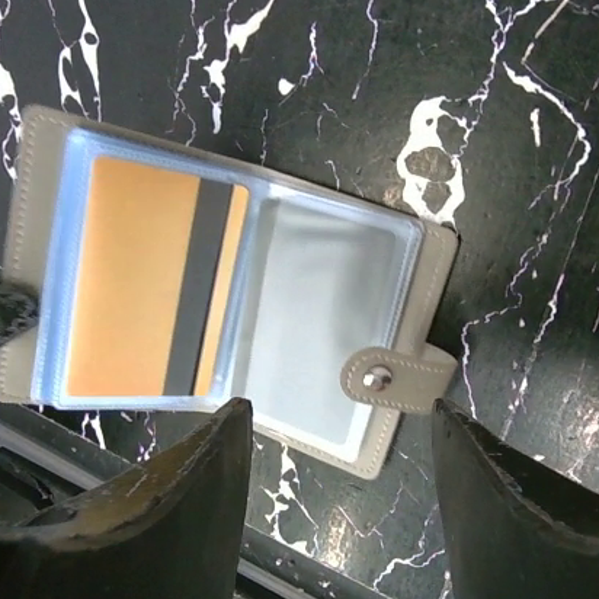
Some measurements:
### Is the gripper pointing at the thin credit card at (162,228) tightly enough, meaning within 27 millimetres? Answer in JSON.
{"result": false}

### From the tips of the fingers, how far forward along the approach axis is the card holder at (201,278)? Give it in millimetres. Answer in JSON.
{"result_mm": 74}

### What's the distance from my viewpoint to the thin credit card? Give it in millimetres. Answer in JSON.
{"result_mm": 196}

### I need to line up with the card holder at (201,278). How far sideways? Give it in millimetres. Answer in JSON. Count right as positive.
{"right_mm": -53}

